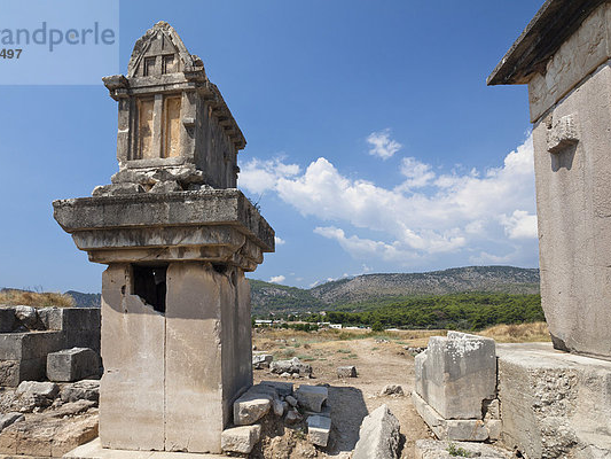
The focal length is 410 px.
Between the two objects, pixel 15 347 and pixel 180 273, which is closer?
pixel 180 273

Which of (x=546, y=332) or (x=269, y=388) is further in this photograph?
(x=546, y=332)

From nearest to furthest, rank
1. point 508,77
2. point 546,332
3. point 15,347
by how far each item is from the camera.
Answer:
1. point 508,77
2. point 15,347
3. point 546,332

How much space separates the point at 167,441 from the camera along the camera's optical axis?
3525 millimetres

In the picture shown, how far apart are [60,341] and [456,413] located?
805 centimetres

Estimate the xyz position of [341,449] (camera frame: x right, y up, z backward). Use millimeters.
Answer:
(344, -2158, -4067)

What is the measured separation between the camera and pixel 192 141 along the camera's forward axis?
3.75m

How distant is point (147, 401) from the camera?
3.59 m

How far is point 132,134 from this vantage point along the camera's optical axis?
155 inches

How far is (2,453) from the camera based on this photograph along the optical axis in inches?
152

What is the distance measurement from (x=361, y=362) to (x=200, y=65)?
1066 cm

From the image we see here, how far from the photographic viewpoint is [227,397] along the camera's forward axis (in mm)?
3646

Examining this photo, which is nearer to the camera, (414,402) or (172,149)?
(172,149)

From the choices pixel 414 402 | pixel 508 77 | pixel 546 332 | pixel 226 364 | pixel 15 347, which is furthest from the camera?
pixel 546 332

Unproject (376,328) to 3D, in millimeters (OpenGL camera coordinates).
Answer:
(5379, -7563, -31670)

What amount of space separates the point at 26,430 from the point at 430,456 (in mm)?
3801

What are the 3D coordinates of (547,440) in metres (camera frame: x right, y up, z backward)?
(1.74, -1.52, -3.04)

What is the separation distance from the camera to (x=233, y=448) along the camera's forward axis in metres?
3.38

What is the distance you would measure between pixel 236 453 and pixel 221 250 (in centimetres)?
169

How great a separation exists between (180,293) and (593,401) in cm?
328

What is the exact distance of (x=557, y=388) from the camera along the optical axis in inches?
122

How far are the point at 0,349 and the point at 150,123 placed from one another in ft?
21.5

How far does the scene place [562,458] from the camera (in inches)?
116
